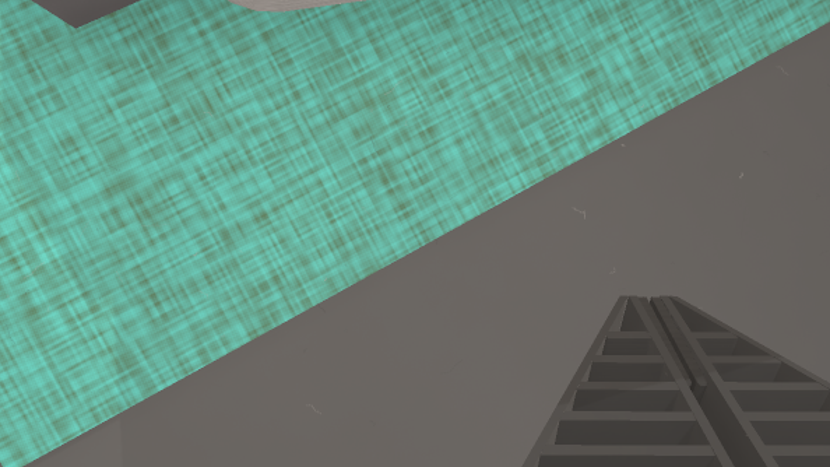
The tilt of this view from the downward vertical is 8 degrees.
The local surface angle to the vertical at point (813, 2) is 90 degrees.
